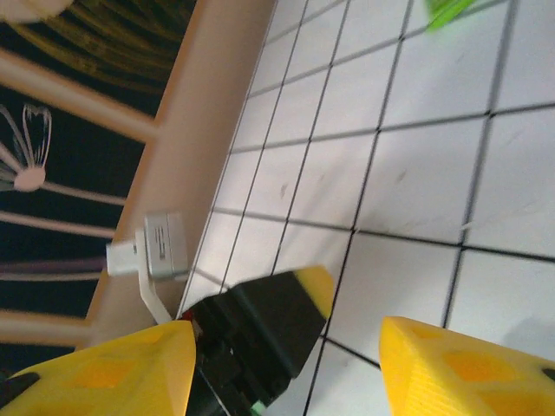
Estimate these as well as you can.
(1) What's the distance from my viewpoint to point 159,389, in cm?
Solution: 7.1 cm, roughly.
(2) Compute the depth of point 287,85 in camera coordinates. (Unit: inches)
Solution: About 19.2 in from the camera.
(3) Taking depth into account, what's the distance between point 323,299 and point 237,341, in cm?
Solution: It's about 5.4 cm.
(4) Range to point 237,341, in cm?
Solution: Around 18.2 cm.
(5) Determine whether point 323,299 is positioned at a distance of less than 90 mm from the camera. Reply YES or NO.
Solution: NO.
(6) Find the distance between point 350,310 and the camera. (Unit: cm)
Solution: The depth is 29.1 cm.
